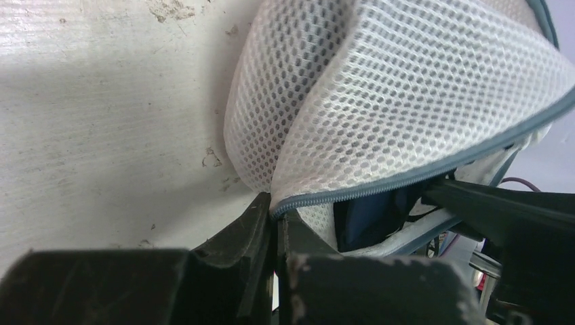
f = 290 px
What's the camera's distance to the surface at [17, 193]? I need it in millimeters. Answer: 118
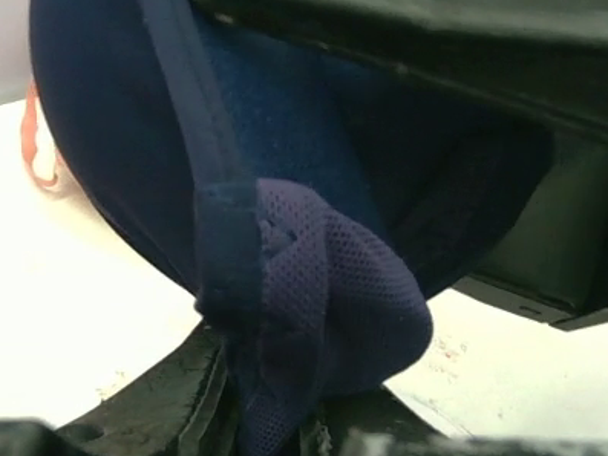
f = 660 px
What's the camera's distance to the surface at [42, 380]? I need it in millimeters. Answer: 483
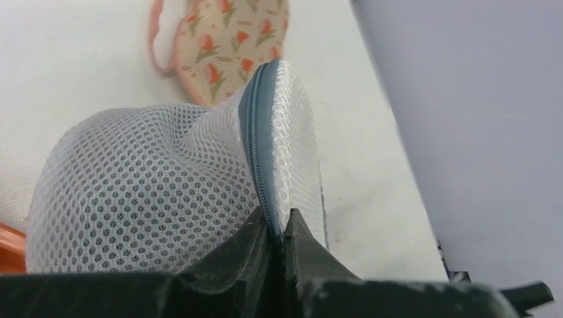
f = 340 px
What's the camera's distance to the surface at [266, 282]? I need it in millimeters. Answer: 92
